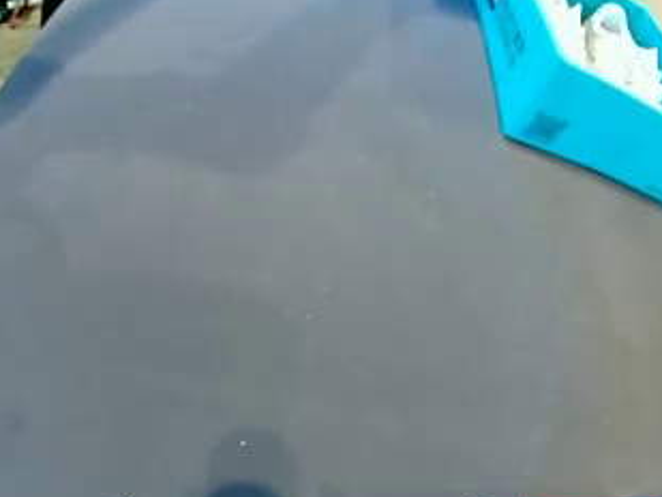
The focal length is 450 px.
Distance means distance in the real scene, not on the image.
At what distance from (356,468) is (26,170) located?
44.8cm

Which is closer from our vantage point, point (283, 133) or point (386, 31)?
point (283, 133)

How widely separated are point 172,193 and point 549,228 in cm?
39.7

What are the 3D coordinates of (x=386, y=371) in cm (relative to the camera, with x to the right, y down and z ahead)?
(4.7, 10.2, 36.5)

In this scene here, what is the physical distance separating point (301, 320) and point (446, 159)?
0.246 metres

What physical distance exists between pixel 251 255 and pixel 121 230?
0.127 meters

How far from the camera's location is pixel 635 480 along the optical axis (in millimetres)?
353

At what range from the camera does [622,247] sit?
481 mm

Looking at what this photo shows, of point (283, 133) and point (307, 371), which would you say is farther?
point (283, 133)

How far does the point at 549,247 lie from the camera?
0.454 meters

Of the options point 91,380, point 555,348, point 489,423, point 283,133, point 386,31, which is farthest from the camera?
point 386,31

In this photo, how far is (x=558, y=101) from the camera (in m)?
0.447

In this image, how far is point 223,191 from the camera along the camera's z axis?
42.0 centimetres

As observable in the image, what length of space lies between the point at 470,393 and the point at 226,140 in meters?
0.339

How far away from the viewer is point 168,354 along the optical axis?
0.344 meters

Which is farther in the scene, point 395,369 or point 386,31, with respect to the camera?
point 386,31

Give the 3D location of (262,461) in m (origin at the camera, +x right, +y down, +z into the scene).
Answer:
(-0.053, 0.163, 0.317)

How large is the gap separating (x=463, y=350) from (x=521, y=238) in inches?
5.87

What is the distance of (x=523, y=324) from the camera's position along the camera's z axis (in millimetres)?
407

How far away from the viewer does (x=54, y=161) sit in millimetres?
415

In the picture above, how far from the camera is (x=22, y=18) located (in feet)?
5.278

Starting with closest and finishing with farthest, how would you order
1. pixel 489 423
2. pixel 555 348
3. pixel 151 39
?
pixel 489 423 < pixel 555 348 < pixel 151 39

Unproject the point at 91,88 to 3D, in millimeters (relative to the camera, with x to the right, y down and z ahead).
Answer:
(-278, -208, 468)
